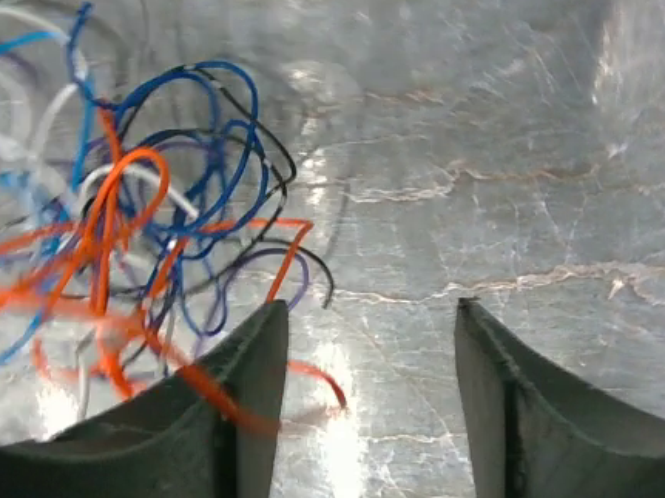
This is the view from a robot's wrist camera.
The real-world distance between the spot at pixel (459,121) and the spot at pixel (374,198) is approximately 0.04 m.
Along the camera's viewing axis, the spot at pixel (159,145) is 0.21 m out.
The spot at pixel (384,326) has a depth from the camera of 0.22 m.
